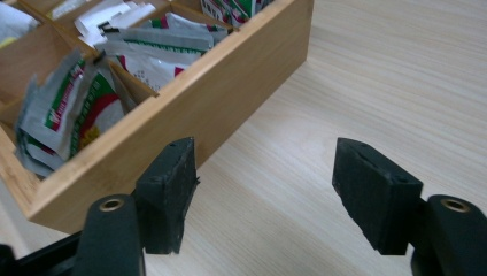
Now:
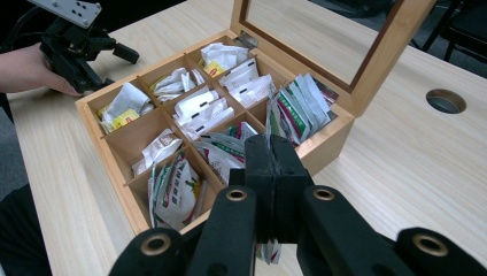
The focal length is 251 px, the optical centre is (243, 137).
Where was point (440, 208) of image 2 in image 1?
[436, 87]
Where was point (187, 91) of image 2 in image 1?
[90, 1]
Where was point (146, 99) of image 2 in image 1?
[31, 20]
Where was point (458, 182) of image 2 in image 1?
[449, 57]
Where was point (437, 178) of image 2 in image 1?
[424, 59]
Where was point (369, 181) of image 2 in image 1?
[347, 77]
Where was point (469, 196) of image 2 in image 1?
[464, 68]
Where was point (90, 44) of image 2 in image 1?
out of view
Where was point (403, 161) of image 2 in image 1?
[382, 50]
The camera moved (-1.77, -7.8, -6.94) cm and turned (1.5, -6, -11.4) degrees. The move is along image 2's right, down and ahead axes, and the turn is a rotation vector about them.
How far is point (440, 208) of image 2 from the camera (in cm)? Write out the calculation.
In image 1: (436, 87)
Lens distortion: small
Without the rotation = (436, 87) rotated by (-1.5, 6, 11.4) degrees = (487, 135)
Shift in y = 135 − 208 = -73 px
Pixels from centre = 135 − 137 = -2 px
Depth = (focal length × move down − pixels from centre × move ahead) ÷ shift = (251 × (-7.8) − (-2) × (-6.94)) ÷ (-73) = (-1957.8 − 13.88) ÷ (-73) = -1971.68 ÷ (-73) = 27.0 cm
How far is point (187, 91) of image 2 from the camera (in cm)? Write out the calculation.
In image 1: (90, 1)
Lens distortion: small
Without the rotation = (90, 1) rotated by (-1.5, 6, 11.4) degrees = (152, -7)
Shift in y = -7 − 91 = -98 px
Pixels from centre = -7 − 137 = -144 px
Depth = (focal length × move down − pixels from centre × move ahead) ÷ shift = (251 × (-7.8) − (-144) × (-6.94)) ÷ (-98) = (-1957.8 − 999.36) ÷ (-98) = -2957.16 ÷ (-98) = 30.2 cm
